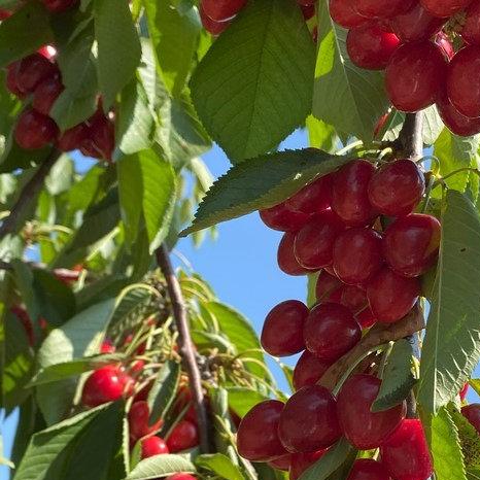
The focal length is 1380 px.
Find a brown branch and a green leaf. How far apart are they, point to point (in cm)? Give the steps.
Brown branch: at (185, 345), depth ≈ 79.2 cm
Green leaf: at (458, 304), depth ≈ 39.8 cm
Offset across the image ≈ 11.0 cm
Depth offset = 79.2 - 39.8 = 39.4 cm
Total distance = √(offset across the image² + depth offset²) = √(11.0² + 39.4²) = 40.9 cm
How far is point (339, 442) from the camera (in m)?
0.443
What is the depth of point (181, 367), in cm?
79.7
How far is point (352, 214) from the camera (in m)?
0.452
